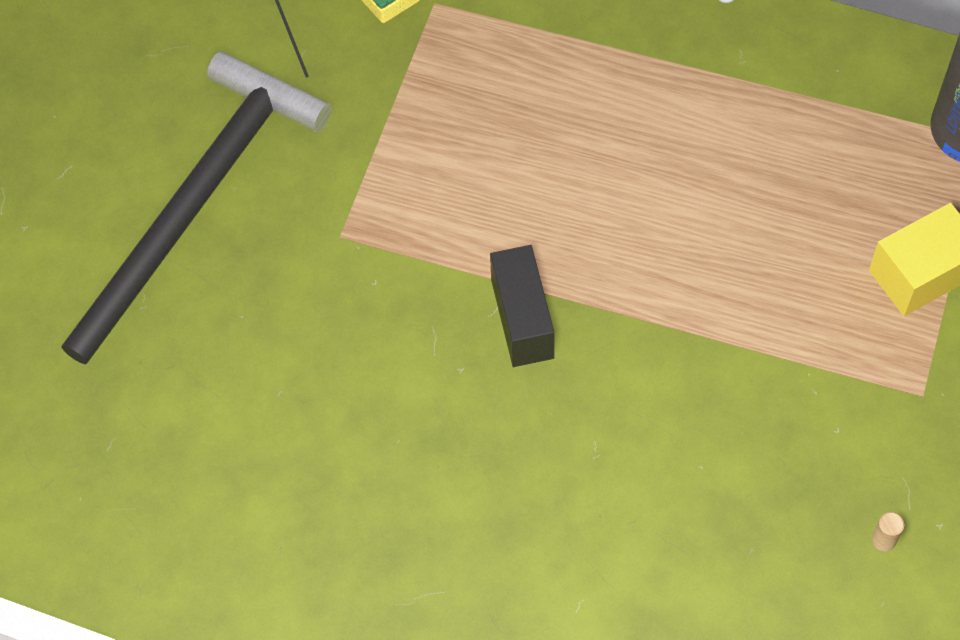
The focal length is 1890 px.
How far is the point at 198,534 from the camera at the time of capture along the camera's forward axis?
1.460m

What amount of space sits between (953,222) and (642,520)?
1.139ft

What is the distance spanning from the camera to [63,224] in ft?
5.208

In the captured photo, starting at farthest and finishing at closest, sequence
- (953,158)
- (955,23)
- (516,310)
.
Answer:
(955,23) > (953,158) > (516,310)

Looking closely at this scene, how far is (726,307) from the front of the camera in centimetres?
153.3

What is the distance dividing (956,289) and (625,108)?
0.317 metres

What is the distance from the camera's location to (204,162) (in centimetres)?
158.1

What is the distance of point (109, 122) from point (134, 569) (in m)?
0.409

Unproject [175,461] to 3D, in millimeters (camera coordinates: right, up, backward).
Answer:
(-240, -111, -1488)

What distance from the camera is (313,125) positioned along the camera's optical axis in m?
1.603

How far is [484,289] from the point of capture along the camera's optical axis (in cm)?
154.8

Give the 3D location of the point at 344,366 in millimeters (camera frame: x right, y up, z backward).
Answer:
(-109, -37, -1521)

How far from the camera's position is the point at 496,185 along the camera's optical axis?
1591mm

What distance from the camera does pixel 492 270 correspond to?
151.6 centimetres

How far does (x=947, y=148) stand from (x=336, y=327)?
0.530 meters

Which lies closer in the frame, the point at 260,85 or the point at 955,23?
the point at 260,85

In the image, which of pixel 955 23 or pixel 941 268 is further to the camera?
pixel 955 23
